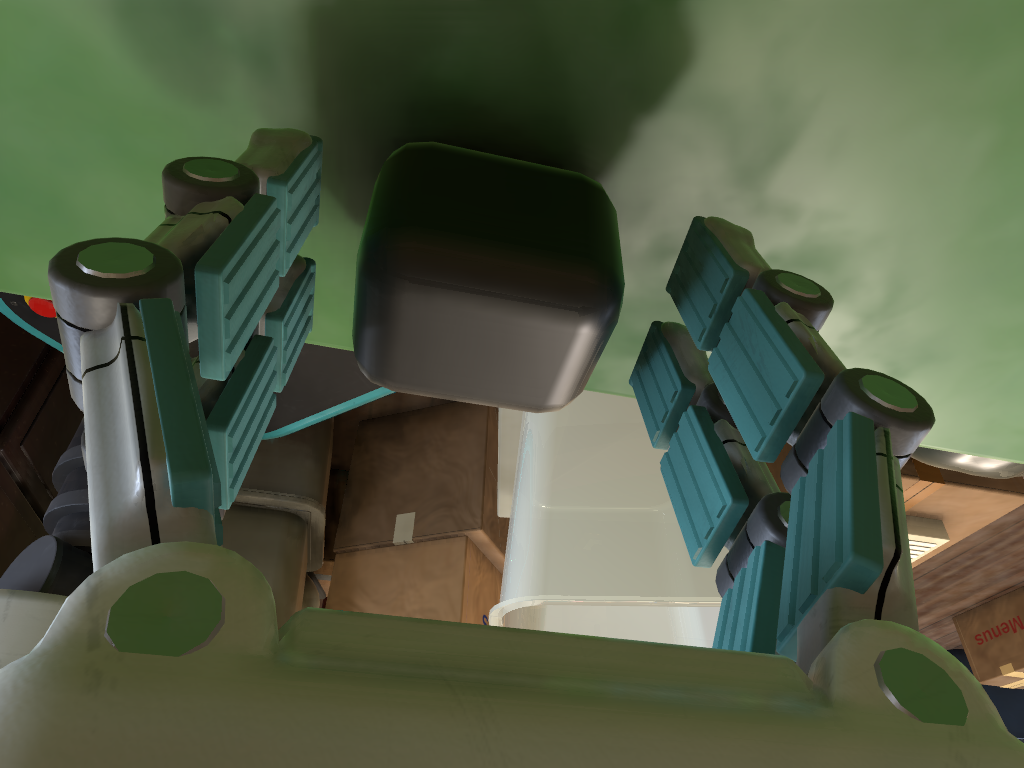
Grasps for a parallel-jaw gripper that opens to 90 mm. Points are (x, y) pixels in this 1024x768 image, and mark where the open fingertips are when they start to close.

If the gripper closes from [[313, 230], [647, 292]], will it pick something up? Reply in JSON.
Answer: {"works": true}

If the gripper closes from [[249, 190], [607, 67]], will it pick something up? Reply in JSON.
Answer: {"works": false, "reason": "slips"}

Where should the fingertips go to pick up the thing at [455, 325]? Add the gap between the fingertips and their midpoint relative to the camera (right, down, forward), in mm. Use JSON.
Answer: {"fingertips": [[321, 278], [667, 238]], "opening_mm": 88, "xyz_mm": [-6, -31, 169]}

